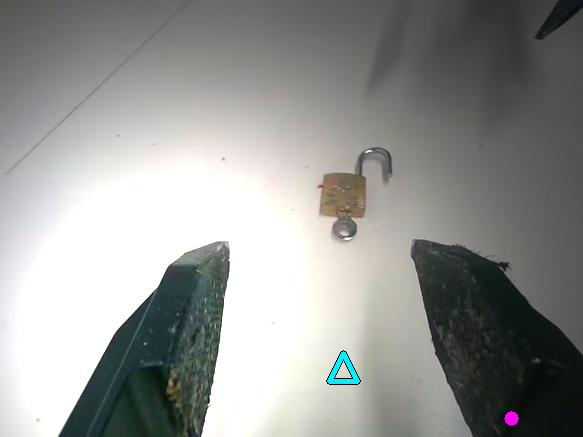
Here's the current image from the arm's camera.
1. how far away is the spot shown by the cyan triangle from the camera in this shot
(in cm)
14.6 centimetres
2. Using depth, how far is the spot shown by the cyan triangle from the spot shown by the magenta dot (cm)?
9.1 centimetres
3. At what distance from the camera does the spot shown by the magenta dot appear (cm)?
6.1 centimetres
